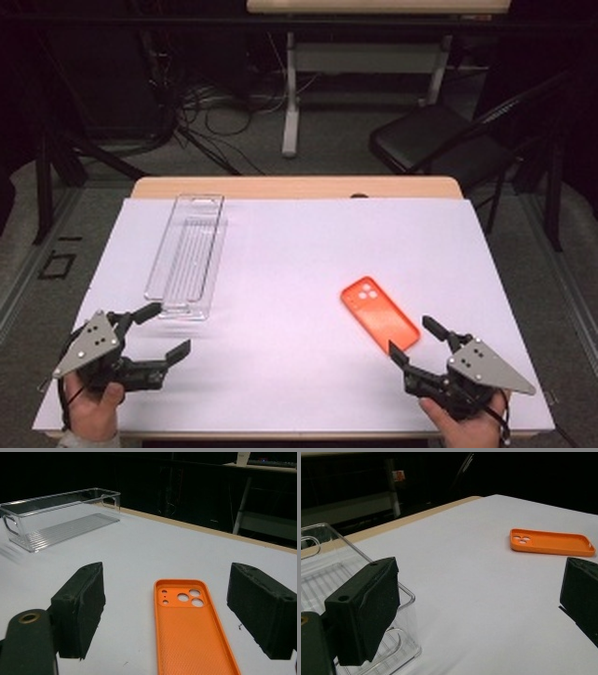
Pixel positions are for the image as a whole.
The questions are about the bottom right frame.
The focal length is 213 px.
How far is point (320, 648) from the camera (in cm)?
5.3
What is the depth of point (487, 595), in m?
0.30
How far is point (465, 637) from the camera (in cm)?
23.7
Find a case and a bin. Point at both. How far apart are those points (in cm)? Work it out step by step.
Case: at (552, 542), depth ≈ 42.5 cm
Bin: at (308, 569), depth ≈ 34.7 cm
Offset in the image plane ≈ 43.8 cm
Depth offset = 42.5 - 34.7 = 7.8 cm
Straight-line distance = sqrt(offset in the image plane^2 + depth offset^2) = sqrt(43.8^2 + 7.8^2) = 44.5 cm
